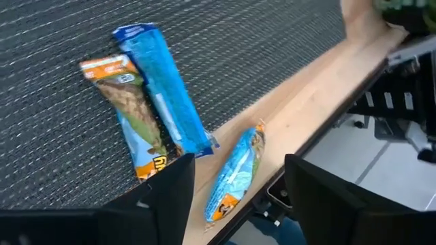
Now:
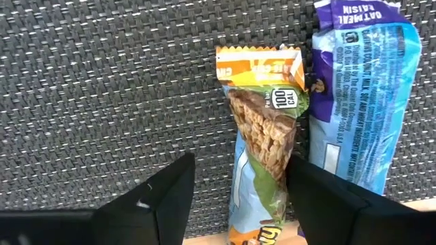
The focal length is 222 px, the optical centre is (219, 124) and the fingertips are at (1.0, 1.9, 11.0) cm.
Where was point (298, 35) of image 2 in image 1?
[115, 48]
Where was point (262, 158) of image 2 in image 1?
[126, 109]
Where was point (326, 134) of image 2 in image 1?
[152, 89]
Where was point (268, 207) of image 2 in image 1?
[146, 139]
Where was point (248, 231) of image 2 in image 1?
[145, 164]
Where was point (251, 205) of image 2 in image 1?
[136, 141]
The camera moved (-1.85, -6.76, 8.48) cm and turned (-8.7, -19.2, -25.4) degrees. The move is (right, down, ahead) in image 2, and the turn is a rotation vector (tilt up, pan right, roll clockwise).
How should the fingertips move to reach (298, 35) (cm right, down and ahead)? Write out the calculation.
Same point in image 1: (115, 48)
Lens distortion: small
Corrected for the turn = (115, 48) rotated by (8.7, 19.2, 25.4) degrees = (238, -7)
Shift in x = 238 - 298 = -60 px
Pixels from centre = 238 - 219 = 19 px
Depth = (focal length * move right - pixels from centre * move ahead) / shift = (222 * (-1.85) - 19 * 8.48) / (-60) = (-410.7 - 161.12) / (-60) = -571.82 / (-60) = 9.5 cm
Right of the camera = (x - centre x) * depth / focal length = (298 - 219) * 9.5 / 222 = 3.4 cm
Down from the camera = (y - centre y) * depth / focal length = (35 - 124) * 9.5 / 222 = -3.8 cm
From the fingertips = (right, down, depth) - fingertips = (3.4, -3.8, 9.5) - (1.0, 1.9, 11.0) = (2.4, -5.7, -1.5) cm
Would closing now pinch that exact spot? no
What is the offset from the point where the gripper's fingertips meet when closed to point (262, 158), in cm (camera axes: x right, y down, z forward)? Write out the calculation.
Same point in image 1: (126, 109)
Lens distortion: small
Corrected for the turn = (126, 109) rotated by (8.7, 19.2, 25.4) degrees = (223, 56)
Shift in y = 56 - 158 = -102 px
Pixels from centre = 56 - 124 = -68 px
Depth = (focal length * move down - pixels from centre * move ahead) / shift = (222 * (-6.76) - (-68) * 8.48) / (-102) = (-1500.72 - (-576.64)) / (-102) = -924.08 / (-102) = 9.1 cm
Right of the camera = (x - centre x) * depth / focal length = (262 - 219) * 9.1 / 222 = 1.8 cm
Down from the camera = (y - centre y) * depth / focal length = (158 - 124) * 9.1 / 222 = 1.4 cm
From the fingertips = (right, down, depth) - fingertips = (1.8, 1.4, 9.1) - (1.0, 1.9, 11.0) = (0.8, -0.5, -1.9) cm
Would closing now pinch that exact spot? maybe
